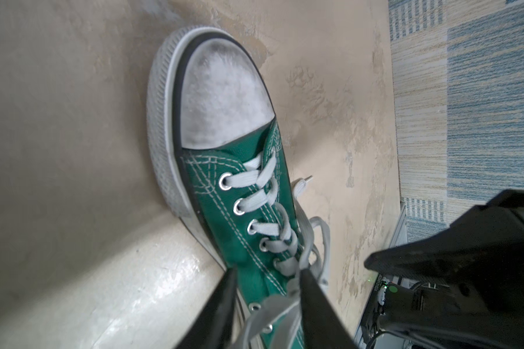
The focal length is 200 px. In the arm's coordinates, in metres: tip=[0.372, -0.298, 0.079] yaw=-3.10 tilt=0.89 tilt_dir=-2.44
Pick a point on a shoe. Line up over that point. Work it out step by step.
Shoe: at (216, 150)
Going straight down, the gripper lands at: (234, 263)
Error right in the image ~ -0.017 m
Error up in the image ~ 0.060 m
Image right, in the arm's axes = (cos(yaw), sin(yaw)) = (cos(-3.10), sin(-3.10)) = (-0.999, -0.042)
Image up, in the arm's axes = (-sin(yaw), cos(yaw)) = (0.042, -0.999)
Move = error right * image right + error up * image up = -0.017 * (-0.999, -0.042) + 0.060 * (0.042, -0.999) = (0.020, -0.059) m
New position = tip + move = (0.372, -0.298) + (0.020, -0.059) = (0.392, -0.357) m
Length of the move = sqrt(0.020**2 + (-0.059)**2) = 0.062 m
Lined up before moving (within 0.02 m)? 0.062 >= 0.02, so no
